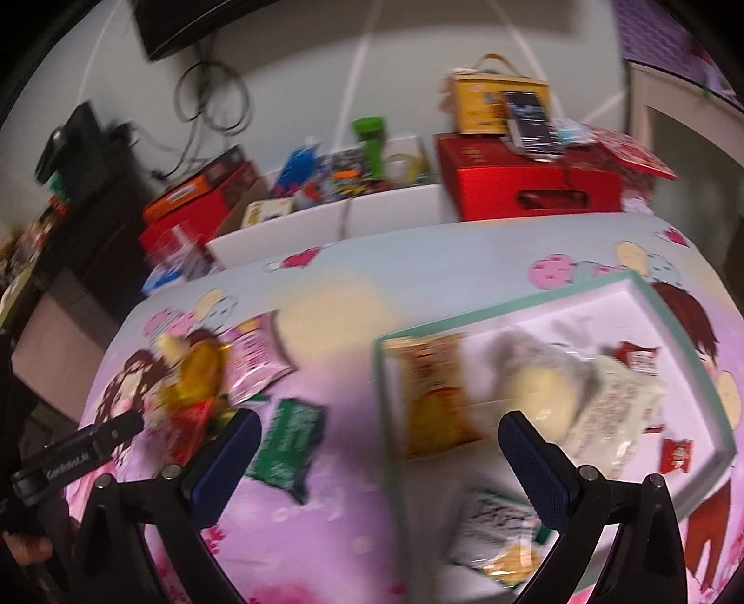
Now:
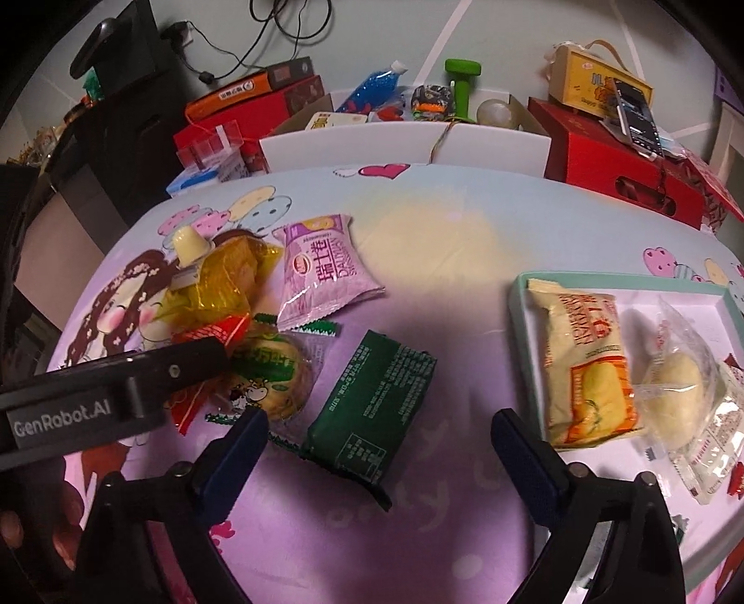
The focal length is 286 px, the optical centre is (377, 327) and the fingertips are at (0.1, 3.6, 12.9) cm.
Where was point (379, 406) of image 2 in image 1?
[286, 444]
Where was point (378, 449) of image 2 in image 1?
[291, 468]
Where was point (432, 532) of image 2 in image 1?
[335, 521]
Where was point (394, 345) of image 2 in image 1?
[293, 405]
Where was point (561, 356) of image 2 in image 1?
[406, 394]
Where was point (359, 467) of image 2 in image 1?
[279, 479]
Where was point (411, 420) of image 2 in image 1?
[308, 449]
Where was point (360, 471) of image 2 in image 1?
[280, 482]
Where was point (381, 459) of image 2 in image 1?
[292, 474]
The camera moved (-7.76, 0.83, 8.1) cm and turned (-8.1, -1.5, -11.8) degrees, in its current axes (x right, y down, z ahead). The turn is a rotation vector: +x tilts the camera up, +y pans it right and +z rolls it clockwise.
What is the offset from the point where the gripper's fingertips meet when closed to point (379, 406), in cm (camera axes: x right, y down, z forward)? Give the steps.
Same point in image 1: (286, 444)
Lens distortion: too large to triangulate
Depth ≈ 13.0 cm
Right of the camera = (x − centre x) × depth / focal length = (379 − 377) × 13.0 / 286 = 0.1 cm
Down from the camera = (y − centre y) × depth / focal length = (406 − 327) × 13.0 / 286 = 3.6 cm
Offset = (right, down, depth) − fingertips = (0.1, 3.6, 13.0) − (0.1, 3.6, 12.9) = (0.0, 0.0, 0.1) cm
Is that point where the fingertips would close? yes
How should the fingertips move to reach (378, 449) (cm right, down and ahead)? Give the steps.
Same point in image 1: (291, 468)
Lens distortion: too large to triangulate
Depth ≈ 11.8 cm
Right of the camera ≈ 0.1 cm
Down from the camera ≈ 5.4 cm
Offset = (right, down, depth) − fingertips = (0.1, 5.4, 11.8) − (0.1, 3.6, 12.9) = (0.0, 1.8, -1.1) cm
Is that point where the fingertips would close? maybe
